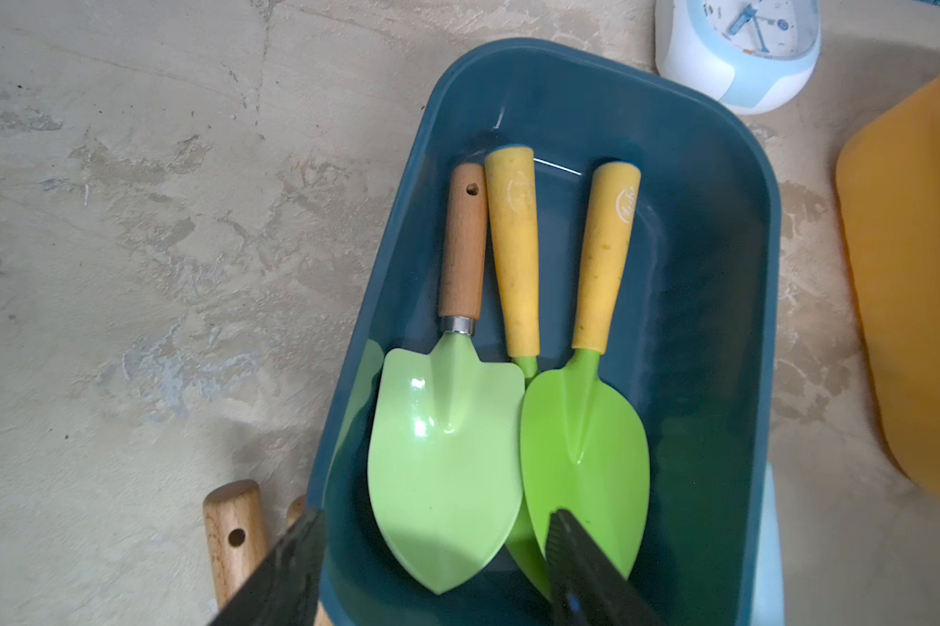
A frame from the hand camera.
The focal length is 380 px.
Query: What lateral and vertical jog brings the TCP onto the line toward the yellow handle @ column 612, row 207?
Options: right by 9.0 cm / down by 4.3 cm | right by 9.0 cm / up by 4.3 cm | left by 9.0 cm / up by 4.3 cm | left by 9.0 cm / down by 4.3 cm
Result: right by 9.0 cm / up by 4.3 cm
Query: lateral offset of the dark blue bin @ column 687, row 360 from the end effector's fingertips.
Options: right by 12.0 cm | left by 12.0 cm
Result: right by 12.0 cm
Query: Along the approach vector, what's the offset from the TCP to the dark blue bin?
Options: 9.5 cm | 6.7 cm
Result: 9.5 cm
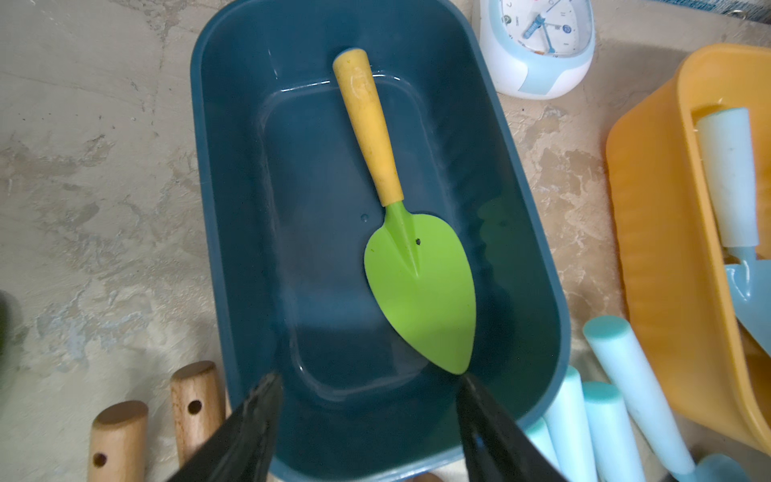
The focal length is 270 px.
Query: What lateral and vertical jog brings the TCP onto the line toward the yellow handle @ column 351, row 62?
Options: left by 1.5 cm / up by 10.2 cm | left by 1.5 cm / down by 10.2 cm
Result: left by 1.5 cm / up by 10.2 cm
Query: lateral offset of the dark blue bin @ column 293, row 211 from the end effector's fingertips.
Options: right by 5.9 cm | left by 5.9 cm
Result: left by 5.9 cm
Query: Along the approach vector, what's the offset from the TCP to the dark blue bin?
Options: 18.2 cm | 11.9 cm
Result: 11.9 cm
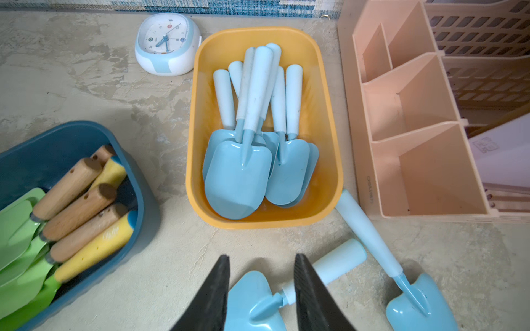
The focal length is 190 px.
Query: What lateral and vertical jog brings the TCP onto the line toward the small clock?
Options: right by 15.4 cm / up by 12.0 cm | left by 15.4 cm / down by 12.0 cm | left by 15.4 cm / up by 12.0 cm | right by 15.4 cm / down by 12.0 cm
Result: left by 15.4 cm / up by 12.0 cm
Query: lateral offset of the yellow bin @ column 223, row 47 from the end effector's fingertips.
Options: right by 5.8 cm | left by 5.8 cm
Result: left by 5.8 cm
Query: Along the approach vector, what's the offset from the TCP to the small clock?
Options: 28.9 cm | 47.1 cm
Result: 28.9 cm
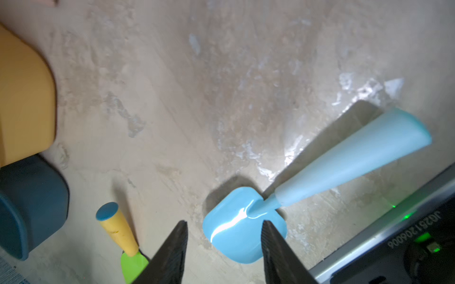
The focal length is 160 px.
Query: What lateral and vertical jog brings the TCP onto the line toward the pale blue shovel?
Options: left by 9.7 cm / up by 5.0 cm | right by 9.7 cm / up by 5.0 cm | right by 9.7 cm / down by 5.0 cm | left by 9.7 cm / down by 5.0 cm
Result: right by 9.7 cm / up by 5.0 cm
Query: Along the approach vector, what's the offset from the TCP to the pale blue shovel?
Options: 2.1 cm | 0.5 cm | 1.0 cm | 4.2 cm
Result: 2.1 cm
